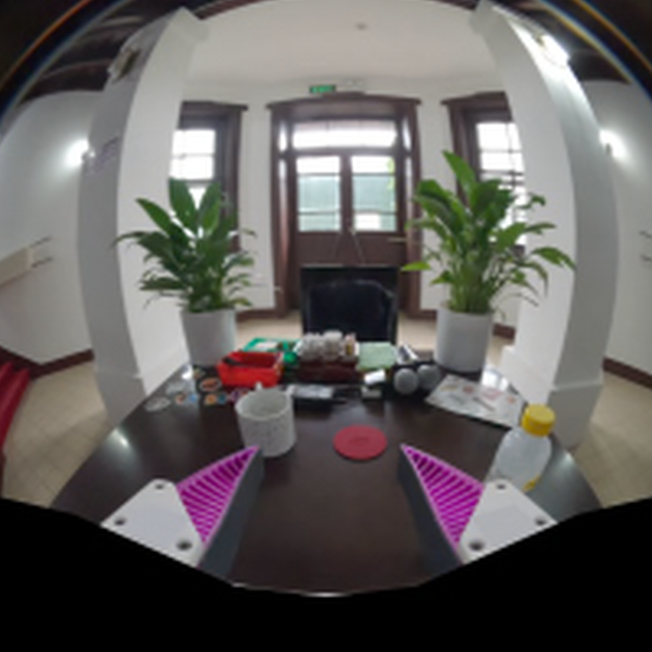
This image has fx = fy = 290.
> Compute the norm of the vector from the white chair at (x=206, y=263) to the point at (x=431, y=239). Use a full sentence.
This image doesn't seem to have a white chair in it.
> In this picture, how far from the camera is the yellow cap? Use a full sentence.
From the lens, the yellow cap is about 8.5 inches away.
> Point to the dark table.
(x=321, y=513)
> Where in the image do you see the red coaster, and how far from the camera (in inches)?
(x=360, y=444), 17.4 inches
